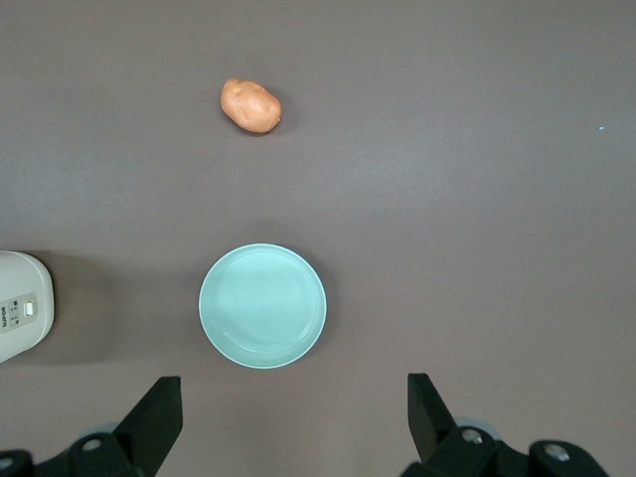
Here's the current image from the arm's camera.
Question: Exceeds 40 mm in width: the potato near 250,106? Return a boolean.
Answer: true

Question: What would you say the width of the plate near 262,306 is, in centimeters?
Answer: Maybe 19.9 cm.

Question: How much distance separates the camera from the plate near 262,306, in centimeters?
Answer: It's roughly 61.5 cm from the lens.

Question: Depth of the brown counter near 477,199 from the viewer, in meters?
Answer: I'd say 0.608 m.

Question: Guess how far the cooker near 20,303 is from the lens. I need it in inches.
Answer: It's about 21.1 in away.

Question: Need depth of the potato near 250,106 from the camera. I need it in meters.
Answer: 0.546 m or so.

